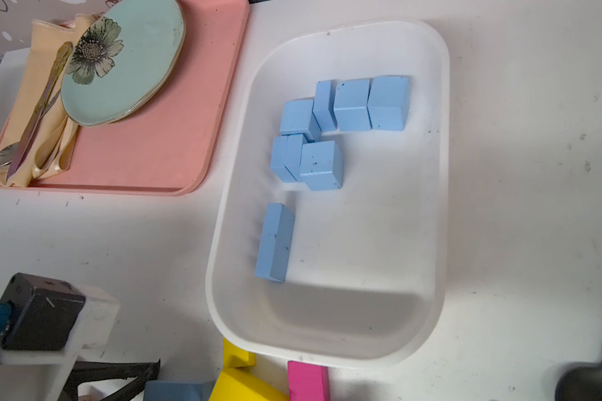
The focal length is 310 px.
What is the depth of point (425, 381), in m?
0.224
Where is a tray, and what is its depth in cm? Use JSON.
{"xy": [368, 220], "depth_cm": 26.7}
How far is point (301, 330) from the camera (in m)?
0.254
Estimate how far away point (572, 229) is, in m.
0.223
